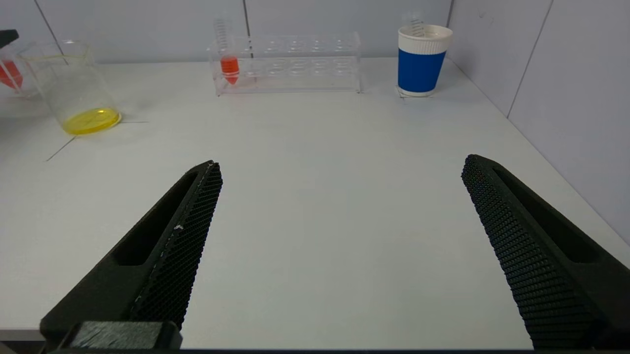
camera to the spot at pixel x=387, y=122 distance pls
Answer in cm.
about 44.4cm
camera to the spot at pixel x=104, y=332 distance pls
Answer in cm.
about 6.0cm
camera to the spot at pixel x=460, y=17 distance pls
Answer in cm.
about 58.4cm
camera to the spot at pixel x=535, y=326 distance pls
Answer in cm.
about 8.3cm
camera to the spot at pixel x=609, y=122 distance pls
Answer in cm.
about 28.7cm
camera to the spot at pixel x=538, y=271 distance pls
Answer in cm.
about 8.1cm
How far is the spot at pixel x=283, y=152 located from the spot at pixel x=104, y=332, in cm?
about 33.9cm
